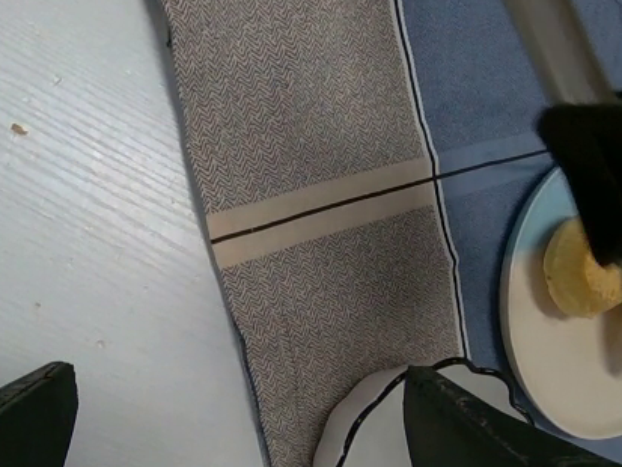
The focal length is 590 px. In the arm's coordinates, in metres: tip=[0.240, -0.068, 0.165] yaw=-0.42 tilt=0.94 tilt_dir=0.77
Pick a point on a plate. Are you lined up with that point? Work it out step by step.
Plate: pixel (556, 374)
Spot straight below the gripper: (108, 334)
Gap right in the image ≈ 0.299 m
Gap up in the image ≈ -0.036 m
Image right, in the arm's axes = (cos(yaw), sin(yaw)) = (cos(-0.42), sin(-0.42)) = (0.913, -0.408)
Image up, in the arm's axes = (-sin(yaw), cos(yaw)) = (0.408, 0.913)
Move = gap right × image right + gap up × image up = 0.299 × (0.913, -0.408) + (-0.036) × (0.408, 0.913) = (0.258, -0.155) m
New position = tip + move = (0.240, -0.068) + (0.258, -0.155) = (0.498, -0.223) m
Distance to move = √(0.258² + (-0.155)²) = 0.301 m
Lined up (within 0.02 m)? 0.301 ≥ 0.02, so no
